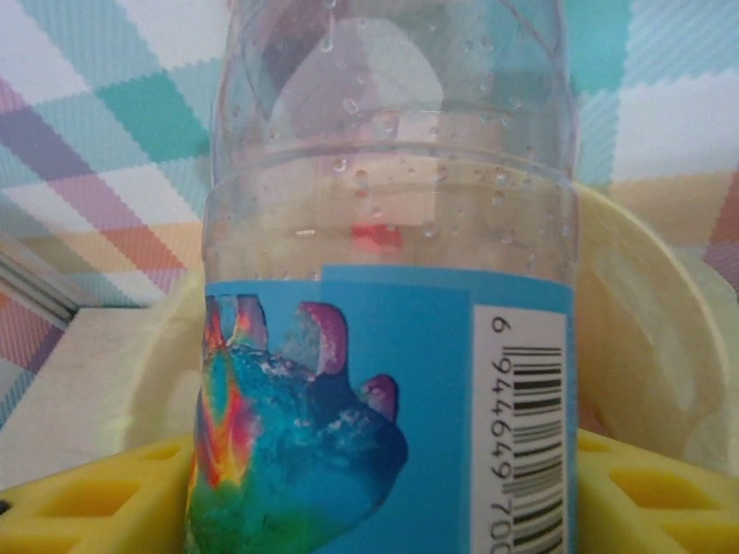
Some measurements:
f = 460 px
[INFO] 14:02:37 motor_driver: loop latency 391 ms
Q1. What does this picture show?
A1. A clear plastic bottle with a blue label is held between yellow gripper fingers, with a pale yellow round container behind it.

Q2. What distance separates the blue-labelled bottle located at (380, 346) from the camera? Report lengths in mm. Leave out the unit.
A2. 54

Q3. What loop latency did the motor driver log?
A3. 391 ms

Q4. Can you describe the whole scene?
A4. A close-up view shows a transparent bottle with water droplets and a blue label carrying a colourful picture and a barcode. Yellow gripper fingers are on either side of it, and a pale yellow round container sits behind. The background has a multicoloured checked pattern.

